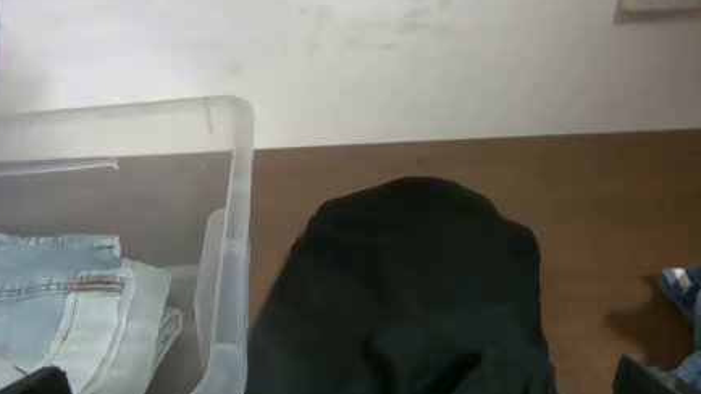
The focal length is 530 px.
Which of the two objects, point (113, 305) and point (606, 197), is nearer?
point (113, 305)

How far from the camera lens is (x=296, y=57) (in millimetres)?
584

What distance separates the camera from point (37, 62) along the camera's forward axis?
56.4 cm

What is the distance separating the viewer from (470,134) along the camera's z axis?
0.645 metres

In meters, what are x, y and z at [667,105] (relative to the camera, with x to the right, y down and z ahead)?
(0.378, -0.109, 0.644)

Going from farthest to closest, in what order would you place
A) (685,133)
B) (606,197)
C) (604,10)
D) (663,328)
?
1. (685,133)
2. (604,10)
3. (606,197)
4. (663,328)

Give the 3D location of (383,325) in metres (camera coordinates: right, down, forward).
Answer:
(0.019, 0.075, 0.306)

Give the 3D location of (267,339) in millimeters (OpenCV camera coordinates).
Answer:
(-51, 87, 314)

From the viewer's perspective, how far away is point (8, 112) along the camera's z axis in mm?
590

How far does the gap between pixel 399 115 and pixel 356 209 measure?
0.230 meters

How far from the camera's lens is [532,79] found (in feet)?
2.024

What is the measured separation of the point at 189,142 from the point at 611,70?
49.8 cm

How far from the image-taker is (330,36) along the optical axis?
1.886 ft

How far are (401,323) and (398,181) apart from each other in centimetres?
18.4

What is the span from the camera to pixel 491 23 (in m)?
0.581

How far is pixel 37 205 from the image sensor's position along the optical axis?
1.235 ft

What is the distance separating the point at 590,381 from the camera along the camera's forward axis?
1.030 feet

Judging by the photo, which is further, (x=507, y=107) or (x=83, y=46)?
(x=507, y=107)

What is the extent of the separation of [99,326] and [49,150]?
0.464 ft

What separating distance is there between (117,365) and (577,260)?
0.342 meters

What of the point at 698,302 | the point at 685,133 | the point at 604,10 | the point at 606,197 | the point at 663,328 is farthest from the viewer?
the point at 685,133

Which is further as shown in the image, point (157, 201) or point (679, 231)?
point (679, 231)

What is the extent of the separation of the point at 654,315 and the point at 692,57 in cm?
39.2
